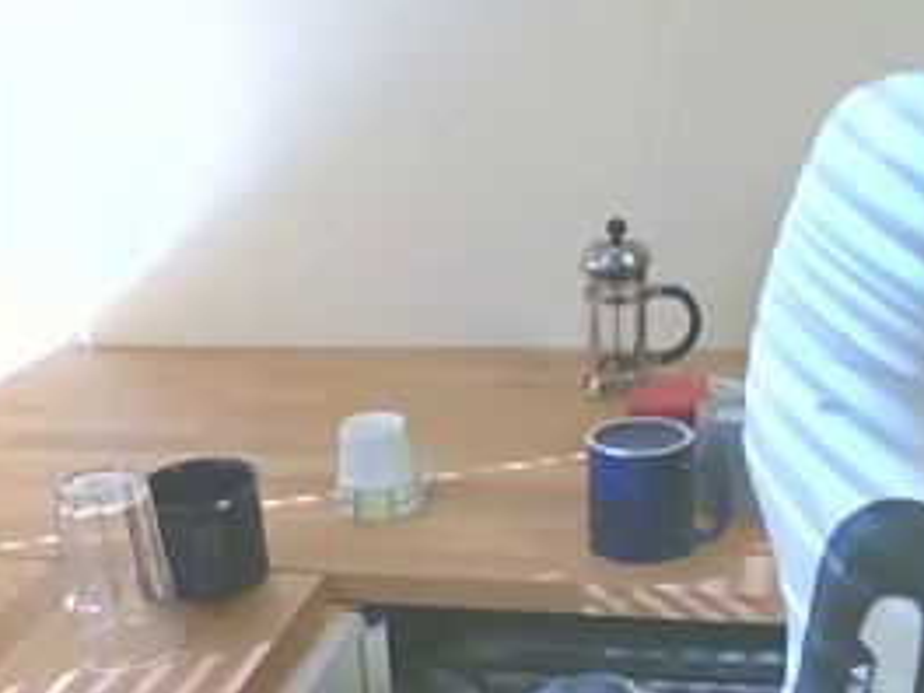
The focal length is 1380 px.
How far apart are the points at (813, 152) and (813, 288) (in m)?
0.054
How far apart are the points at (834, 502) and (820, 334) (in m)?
0.069
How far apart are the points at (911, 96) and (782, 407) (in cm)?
13.1
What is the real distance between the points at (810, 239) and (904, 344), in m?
0.056
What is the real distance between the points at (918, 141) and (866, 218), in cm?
3.3
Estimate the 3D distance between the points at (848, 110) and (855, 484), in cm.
14.8
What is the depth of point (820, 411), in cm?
56.9
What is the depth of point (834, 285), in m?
0.544
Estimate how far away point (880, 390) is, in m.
0.562
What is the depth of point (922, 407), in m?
0.559
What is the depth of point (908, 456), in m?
0.565
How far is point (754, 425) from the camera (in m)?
0.599
